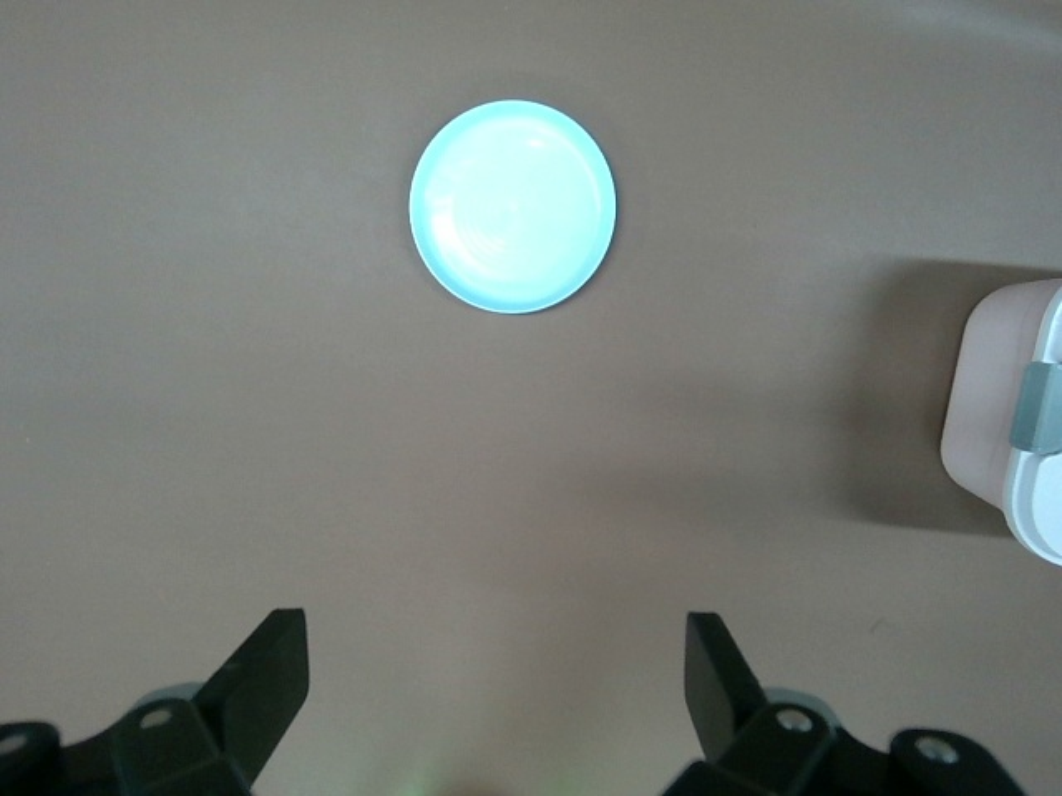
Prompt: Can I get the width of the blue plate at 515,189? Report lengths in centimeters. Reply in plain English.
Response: Edge to edge, the blue plate at 515,189 spans 18.5 cm.

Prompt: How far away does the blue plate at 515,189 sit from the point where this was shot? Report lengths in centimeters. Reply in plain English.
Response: The blue plate at 515,189 sits 58.4 cm from the camera.

